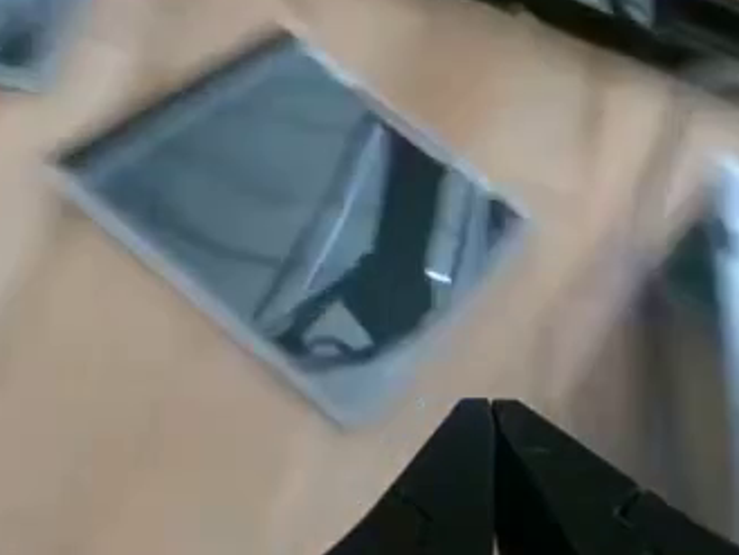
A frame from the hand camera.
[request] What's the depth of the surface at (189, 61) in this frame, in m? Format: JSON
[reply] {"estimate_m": 0.307}
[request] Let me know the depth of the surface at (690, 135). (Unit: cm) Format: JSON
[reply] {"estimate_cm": 36.1}
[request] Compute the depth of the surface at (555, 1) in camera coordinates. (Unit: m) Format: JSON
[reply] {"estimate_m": 0.369}
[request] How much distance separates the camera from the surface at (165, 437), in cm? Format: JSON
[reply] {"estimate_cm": 22.3}
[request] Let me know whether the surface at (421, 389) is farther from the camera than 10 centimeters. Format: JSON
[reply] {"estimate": true}
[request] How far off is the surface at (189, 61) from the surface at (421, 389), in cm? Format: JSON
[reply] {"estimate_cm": 16.6}
